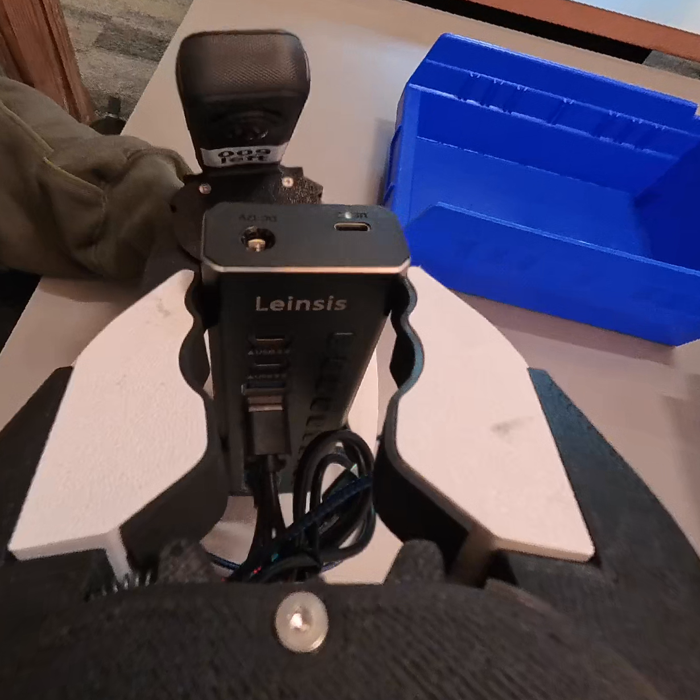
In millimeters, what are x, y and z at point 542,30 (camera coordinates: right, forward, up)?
(279, 664, 474)

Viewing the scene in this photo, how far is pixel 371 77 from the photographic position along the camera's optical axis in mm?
506

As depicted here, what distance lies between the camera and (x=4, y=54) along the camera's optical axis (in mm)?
648

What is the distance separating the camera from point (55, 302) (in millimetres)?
309

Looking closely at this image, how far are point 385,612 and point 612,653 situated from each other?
2.5 cm

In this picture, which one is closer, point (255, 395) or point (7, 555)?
point (7, 555)

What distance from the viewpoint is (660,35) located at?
2.087 feet

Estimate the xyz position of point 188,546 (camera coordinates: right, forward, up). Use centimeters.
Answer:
(-2.2, 6.1, -2.6)

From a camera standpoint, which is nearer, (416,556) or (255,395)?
(416,556)

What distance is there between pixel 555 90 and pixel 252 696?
1.685 feet

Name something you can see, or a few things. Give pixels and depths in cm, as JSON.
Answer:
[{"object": "black slab-shaped USB hub", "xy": [301, 322], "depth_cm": 12.1}]

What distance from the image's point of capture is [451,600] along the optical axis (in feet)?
0.187

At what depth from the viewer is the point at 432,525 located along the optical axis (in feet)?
0.241

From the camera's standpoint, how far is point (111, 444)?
7.3cm

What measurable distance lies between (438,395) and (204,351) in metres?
0.051

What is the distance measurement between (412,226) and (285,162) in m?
0.168

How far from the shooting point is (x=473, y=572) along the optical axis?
0.072 meters
